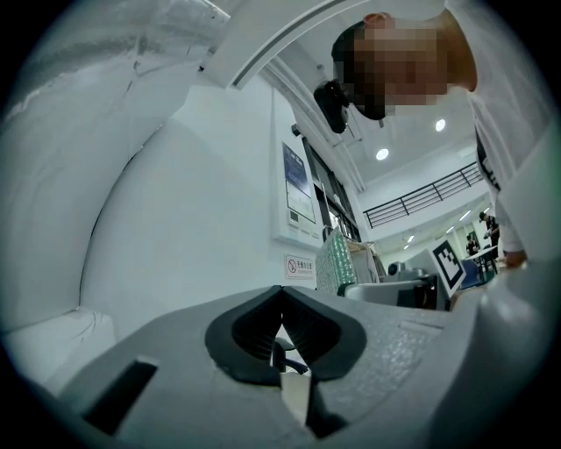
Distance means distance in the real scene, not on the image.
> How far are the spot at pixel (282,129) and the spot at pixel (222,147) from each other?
934mm
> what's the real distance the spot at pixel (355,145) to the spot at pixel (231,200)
5735mm
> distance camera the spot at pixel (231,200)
503mm
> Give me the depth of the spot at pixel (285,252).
644mm
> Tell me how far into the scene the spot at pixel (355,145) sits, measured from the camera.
4316mm
